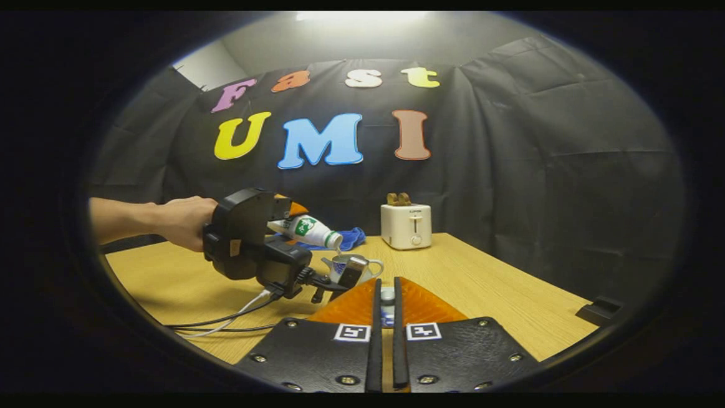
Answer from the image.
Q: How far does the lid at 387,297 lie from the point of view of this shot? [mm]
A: 108
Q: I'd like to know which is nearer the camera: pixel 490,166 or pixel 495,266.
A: pixel 495,266
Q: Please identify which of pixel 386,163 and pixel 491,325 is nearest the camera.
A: pixel 491,325
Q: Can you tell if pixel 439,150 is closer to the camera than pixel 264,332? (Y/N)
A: N
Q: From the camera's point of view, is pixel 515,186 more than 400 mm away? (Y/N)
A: Y
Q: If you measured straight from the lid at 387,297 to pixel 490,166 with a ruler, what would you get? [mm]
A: 779
